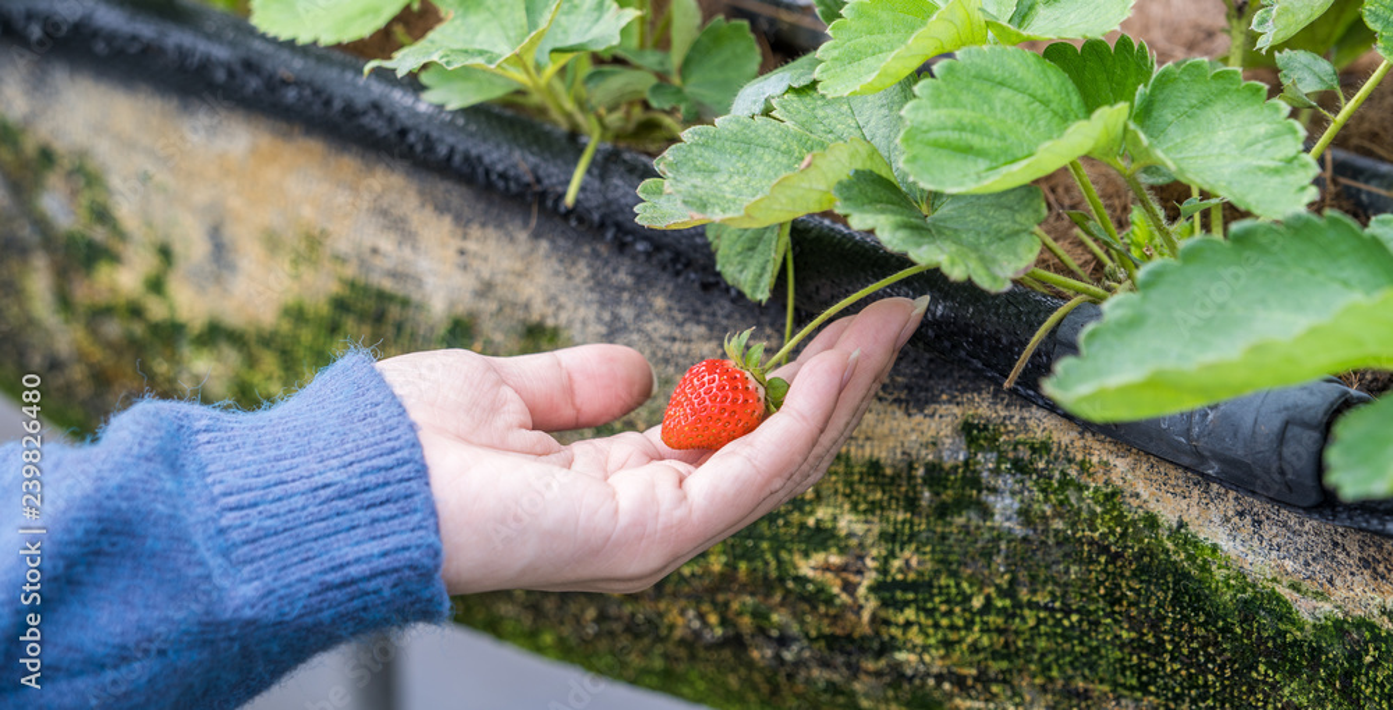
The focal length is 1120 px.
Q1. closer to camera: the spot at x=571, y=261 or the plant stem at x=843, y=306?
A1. The plant stem at x=843, y=306.

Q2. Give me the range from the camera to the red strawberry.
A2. 38.4 centimeters.

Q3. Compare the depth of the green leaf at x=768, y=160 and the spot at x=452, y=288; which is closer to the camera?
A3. The green leaf at x=768, y=160.

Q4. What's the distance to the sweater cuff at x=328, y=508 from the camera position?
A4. 36.5 centimeters.

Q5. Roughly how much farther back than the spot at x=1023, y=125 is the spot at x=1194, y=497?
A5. 5.4 centimeters.

